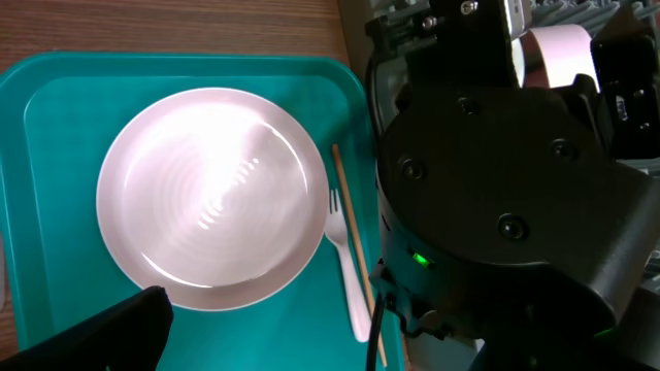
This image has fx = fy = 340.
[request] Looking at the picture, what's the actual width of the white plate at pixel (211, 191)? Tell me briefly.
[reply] Looks like 18.4 centimetres.
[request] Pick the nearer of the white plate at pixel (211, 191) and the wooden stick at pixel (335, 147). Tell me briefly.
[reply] The white plate.
